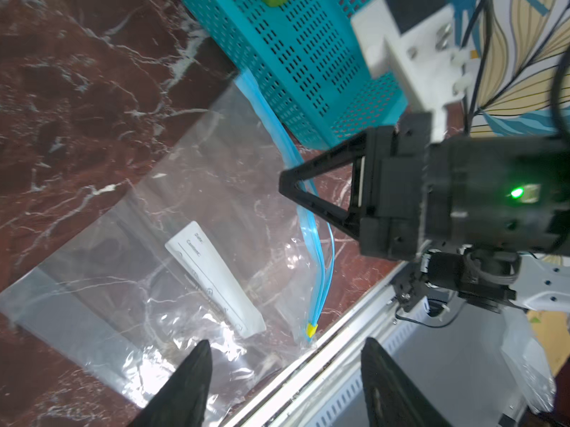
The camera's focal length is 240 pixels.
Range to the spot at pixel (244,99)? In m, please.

Somewhere near 0.323 meters.

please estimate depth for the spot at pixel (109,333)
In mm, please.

Depth: 259 millimeters.

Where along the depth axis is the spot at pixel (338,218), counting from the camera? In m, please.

0.161 meters.

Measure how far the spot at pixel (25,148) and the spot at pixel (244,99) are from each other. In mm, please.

~232 millimeters

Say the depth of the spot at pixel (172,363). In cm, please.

Roughly 28.5 centimeters.

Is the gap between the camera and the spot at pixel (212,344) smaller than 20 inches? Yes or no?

Yes.

